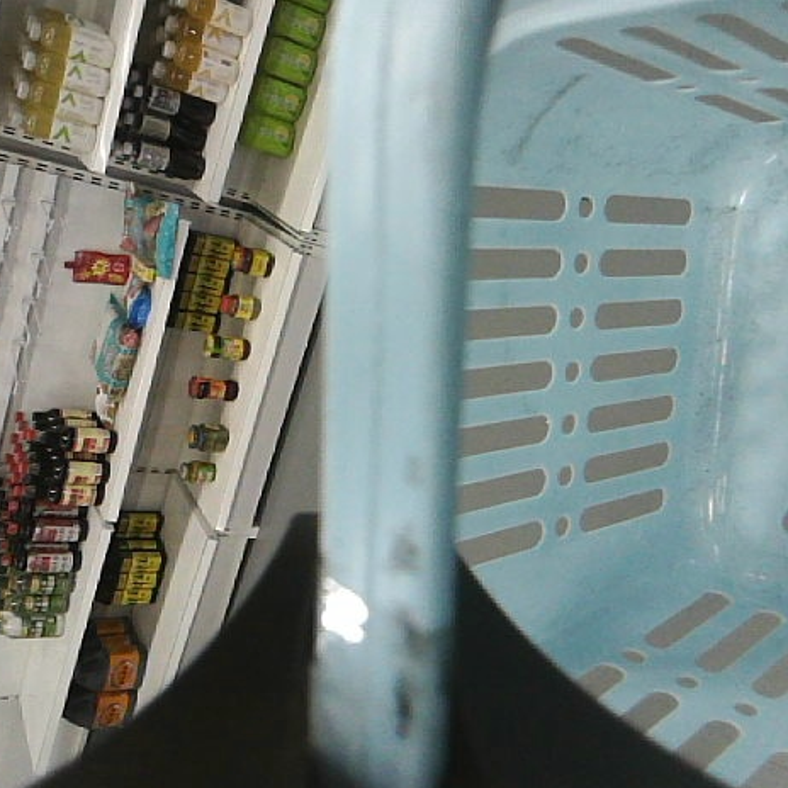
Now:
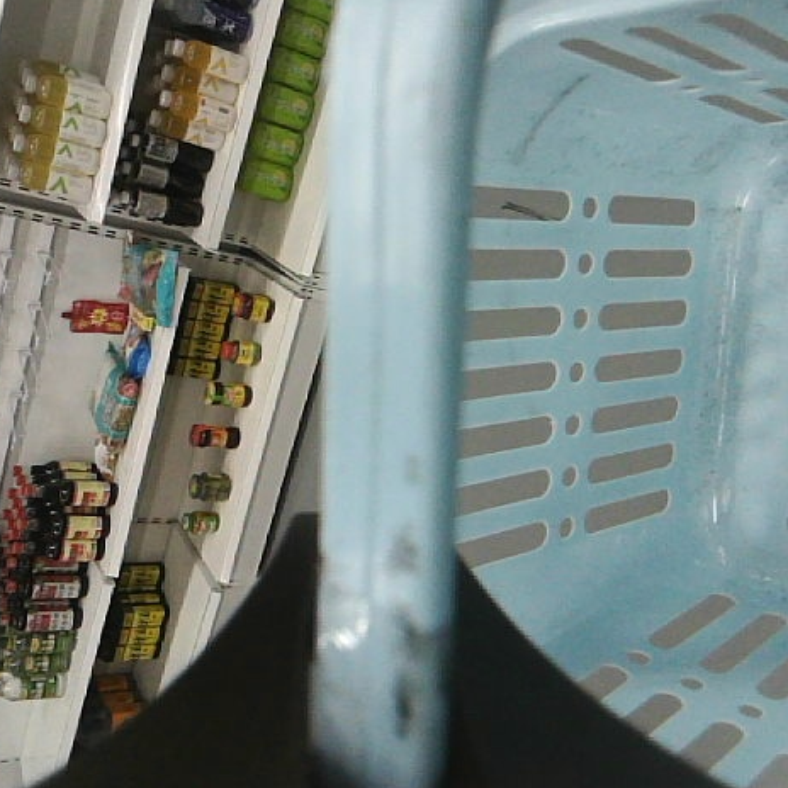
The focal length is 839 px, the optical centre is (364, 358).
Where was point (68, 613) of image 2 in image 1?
[68, 556]
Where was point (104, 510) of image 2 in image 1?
[104, 456]
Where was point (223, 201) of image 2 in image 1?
[224, 155]
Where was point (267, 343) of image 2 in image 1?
[266, 298]
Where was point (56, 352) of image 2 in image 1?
[59, 301]
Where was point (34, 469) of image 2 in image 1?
[36, 415]
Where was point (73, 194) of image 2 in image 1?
[76, 143]
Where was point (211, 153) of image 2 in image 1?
[213, 106]
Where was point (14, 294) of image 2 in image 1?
[17, 242]
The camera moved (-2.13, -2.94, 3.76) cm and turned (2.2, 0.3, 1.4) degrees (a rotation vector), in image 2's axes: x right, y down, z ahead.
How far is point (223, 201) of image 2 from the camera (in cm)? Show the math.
Match in image 1: (224, 155)
Lens distortion: small
Corrected for the turn = (224, 155) rotated by (-2.2, -0.3, -1.4) degrees = (216, 192)
Parallax in y = 192 − 201 = -9 px, too small to triangulate
Depth ≈ 204.7 cm
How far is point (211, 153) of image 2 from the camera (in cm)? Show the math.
Match in image 1: (213, 106)
Lens distortion: small
Corrected for the turn = (213, 106) rotated by (-2.2, -0.3, -1.4) degrees = (204, 144)
Parallax in y = 144 − 153 = -9 px, too small to triangulate
Depth ≈ 208.1 cm
